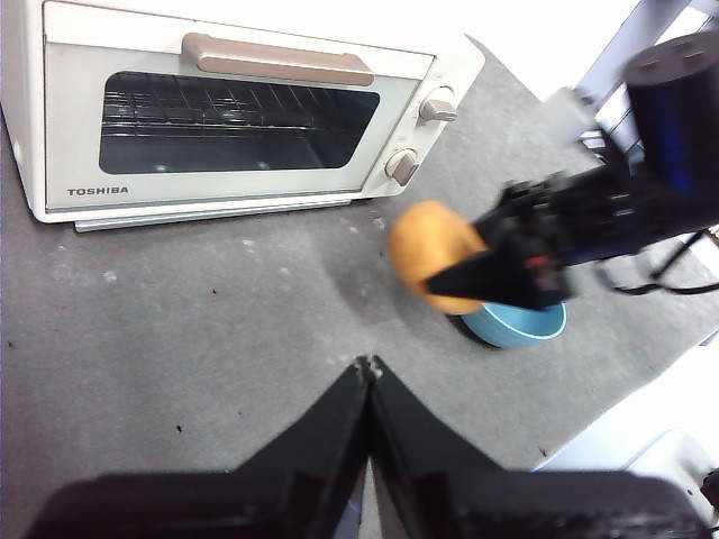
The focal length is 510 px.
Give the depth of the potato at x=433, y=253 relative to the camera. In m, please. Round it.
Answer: The camera is 0.38 metres from the potato at x=433, y=253.
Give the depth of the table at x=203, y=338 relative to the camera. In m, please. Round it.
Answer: The camera is 0.40 metres from the table at x=203, y=338.
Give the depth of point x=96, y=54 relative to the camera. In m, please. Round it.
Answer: The camera is 0.30 metres from point x=96, y=54.
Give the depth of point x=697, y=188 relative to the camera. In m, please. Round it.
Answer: The camera is 0.31 metres from point x=697, y=188.
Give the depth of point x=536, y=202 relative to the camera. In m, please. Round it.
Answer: The camera is 0.36 metres from point x=536, y=202.
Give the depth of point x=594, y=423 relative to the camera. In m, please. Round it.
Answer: The camera is 0.53 metres from point x=594, y=423.
